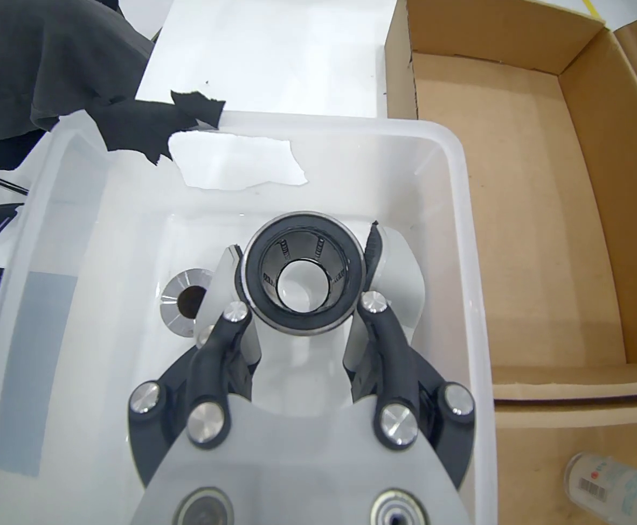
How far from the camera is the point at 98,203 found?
0.140 meters

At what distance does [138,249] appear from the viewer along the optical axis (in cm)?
19.2

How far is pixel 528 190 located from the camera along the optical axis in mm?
224

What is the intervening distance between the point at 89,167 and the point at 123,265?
80 millimetres

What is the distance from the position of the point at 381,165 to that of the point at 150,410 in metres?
0.144

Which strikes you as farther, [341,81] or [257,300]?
[341,81]

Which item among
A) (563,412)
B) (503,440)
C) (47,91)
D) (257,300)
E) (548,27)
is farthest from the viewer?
(47,91)

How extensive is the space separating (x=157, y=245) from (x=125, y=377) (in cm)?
9.7

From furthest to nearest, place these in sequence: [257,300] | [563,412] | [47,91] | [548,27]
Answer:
[47,91], [548,27], [563,412], [257,300]

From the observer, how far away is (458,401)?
0.233 feet

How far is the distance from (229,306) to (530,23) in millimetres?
363

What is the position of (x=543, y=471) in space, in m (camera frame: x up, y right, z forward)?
(-0.151, 0.161, 0.176)

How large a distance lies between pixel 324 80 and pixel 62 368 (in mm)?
325

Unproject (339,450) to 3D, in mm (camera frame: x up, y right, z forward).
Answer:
(-40, 4, 56)

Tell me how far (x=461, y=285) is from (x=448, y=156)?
0.060 m

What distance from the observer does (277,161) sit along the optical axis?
0.467 feet

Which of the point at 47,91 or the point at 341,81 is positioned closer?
the point at 341,81

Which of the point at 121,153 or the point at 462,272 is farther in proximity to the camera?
the point at 121,153

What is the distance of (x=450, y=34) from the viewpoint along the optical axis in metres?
0.233

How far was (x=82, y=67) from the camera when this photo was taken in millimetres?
278

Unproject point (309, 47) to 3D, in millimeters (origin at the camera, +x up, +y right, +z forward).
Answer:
(231, -11, 255)

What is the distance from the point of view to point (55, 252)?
11.2 cm

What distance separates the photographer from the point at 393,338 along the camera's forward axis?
3.14 inches
